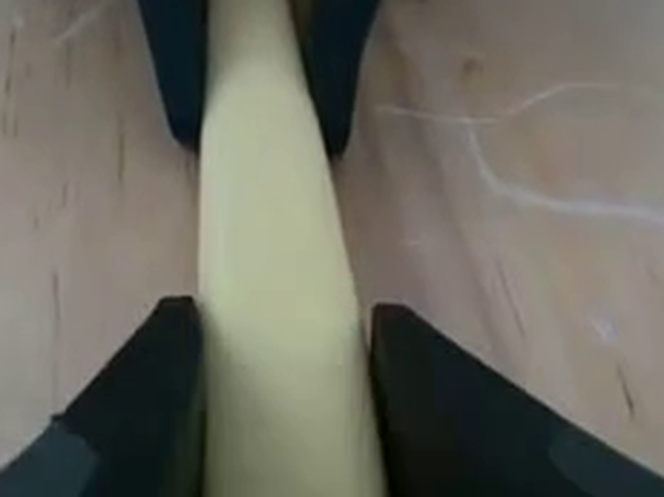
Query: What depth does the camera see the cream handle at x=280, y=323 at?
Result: Its depth is about 94 mm.
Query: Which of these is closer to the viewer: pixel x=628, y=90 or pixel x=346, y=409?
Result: The closer one is pixel x=346, y=409.
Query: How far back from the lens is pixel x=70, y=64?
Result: That's 120 mm.
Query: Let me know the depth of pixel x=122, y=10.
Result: Maybe 128 mm.
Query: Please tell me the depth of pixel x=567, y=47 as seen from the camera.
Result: It's roughly 143 mm from the lens.
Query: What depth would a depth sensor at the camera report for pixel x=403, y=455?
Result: Pixel x=403, y=455 sits about 91 mm away.
